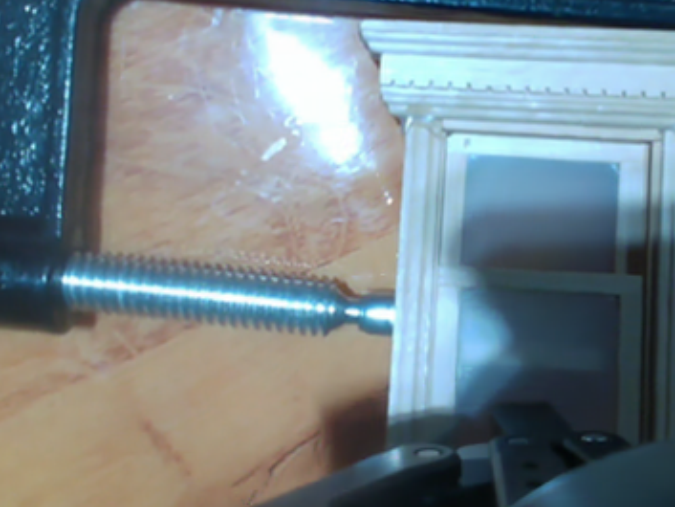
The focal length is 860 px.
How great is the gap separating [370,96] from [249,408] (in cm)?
9.3

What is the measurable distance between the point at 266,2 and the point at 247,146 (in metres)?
0.04

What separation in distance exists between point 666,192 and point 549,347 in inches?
1.90

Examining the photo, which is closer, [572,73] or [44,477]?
[572,73]

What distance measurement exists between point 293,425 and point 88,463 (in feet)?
0.19

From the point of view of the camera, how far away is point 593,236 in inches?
8.62

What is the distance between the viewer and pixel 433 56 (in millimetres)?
207

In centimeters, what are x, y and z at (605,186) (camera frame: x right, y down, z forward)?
(6.9, -1.7, 21.8)

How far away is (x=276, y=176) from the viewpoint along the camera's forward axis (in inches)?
9.38

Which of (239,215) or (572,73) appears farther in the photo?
(239,215)

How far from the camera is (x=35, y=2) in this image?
0.22 m

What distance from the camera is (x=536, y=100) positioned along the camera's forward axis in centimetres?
20.8

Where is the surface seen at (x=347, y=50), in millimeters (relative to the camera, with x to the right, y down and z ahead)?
(3, -55, 234)

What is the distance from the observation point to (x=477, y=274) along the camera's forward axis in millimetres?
220

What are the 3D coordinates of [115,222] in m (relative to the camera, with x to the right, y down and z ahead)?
(-0.061, -0.009, 0.242)

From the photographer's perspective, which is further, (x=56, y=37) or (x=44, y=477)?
(x=44, y=477)

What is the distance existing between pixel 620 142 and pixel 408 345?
0.07 m

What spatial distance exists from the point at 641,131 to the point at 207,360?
132 mm

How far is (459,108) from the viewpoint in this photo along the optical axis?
21.1 cm

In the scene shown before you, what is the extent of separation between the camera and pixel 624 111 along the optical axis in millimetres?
207

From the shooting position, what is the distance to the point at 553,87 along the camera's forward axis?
20.5 centimetres
